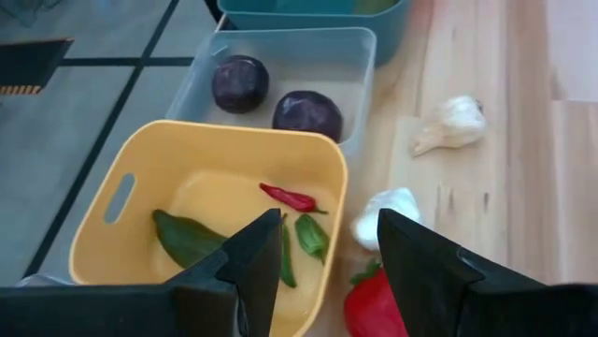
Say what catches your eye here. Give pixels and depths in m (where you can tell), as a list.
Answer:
- white garlic (388, 203)
- red tomato (374, 304): 0.185 m

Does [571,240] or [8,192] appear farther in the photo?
[8,192]

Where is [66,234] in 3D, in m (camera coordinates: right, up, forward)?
(-1.119, -0.299, 1.423)

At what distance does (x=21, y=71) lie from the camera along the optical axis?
6.927 ft

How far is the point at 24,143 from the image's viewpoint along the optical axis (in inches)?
70.14

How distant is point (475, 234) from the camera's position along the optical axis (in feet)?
0.796

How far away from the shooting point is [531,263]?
0.225 meters

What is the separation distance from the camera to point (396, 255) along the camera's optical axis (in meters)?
0.089

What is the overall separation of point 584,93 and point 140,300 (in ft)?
1.205

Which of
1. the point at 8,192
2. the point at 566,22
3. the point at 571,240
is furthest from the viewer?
the point at 8,192

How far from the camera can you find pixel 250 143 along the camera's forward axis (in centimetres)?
25.7

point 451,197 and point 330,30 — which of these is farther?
point 330,30

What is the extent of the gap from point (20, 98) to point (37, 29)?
2.373 ft

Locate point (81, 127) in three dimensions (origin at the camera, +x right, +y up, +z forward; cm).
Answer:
(-126.2, 25.1, 171.6)

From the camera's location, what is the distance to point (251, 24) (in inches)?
12.49

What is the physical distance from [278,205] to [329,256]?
0.115 m

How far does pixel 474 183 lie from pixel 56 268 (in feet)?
5.665

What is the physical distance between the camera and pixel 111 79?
1.837m
